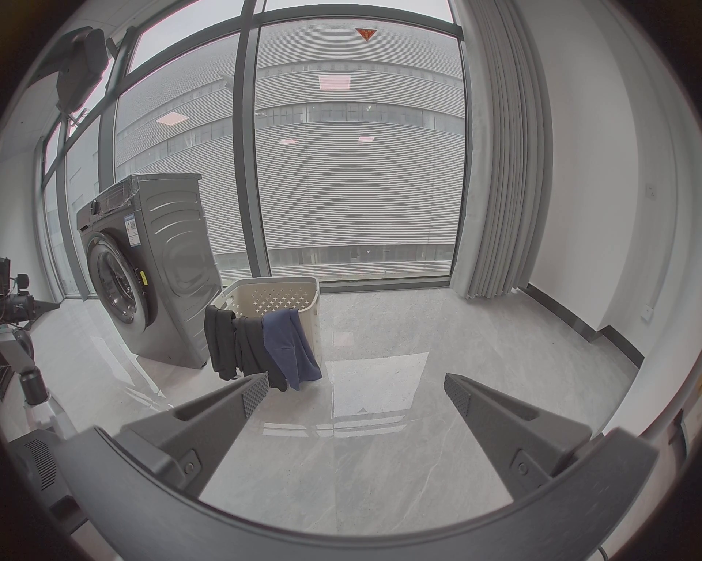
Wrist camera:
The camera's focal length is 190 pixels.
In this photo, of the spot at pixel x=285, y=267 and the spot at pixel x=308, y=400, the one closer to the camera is the spot at pixel x=308, y=400.
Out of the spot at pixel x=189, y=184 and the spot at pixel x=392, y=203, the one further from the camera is the spot at pixel x=392, y=203.
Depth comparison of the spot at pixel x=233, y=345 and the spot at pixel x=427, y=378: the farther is the spot at pixel x=427, y=378.
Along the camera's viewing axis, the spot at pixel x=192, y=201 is 664 mm out.
